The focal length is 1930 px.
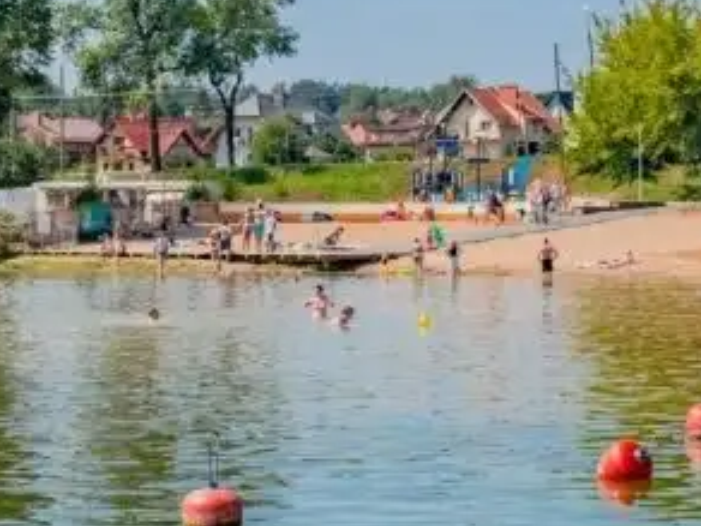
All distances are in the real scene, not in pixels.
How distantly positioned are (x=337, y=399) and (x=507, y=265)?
114 ft

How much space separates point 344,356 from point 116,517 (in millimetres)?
18113

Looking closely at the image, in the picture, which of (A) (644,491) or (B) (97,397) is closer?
(A) (644,491)

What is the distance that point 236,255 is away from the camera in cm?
7152

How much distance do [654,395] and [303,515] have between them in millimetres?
11799

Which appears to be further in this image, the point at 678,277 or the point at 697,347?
the point at 678,277

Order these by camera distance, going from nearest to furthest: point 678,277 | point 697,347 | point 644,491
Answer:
1. point 644,491
2. point 697,347
3. point 678,277

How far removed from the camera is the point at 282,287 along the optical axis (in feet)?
204

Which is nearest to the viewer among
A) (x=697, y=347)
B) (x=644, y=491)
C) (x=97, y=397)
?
(x=644, y=491)

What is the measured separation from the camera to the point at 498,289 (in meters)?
58.0

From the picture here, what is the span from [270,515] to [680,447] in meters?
6.93

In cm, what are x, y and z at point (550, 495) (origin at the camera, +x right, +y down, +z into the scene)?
(228, 265, 2184)

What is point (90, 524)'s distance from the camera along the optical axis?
808 inches

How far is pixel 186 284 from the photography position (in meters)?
63.9

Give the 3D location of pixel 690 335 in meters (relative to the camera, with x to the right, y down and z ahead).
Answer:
(7.48, 1.59, 42.10)

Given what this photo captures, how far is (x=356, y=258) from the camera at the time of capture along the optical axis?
69.8m

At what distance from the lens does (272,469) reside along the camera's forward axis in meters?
24.1

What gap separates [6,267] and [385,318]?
2910cm

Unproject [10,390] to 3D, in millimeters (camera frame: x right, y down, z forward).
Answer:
(-5769, 2173, 33613)

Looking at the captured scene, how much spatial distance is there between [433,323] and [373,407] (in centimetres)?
1636

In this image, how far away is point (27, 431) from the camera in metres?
28.2

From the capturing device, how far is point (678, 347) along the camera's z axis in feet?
129
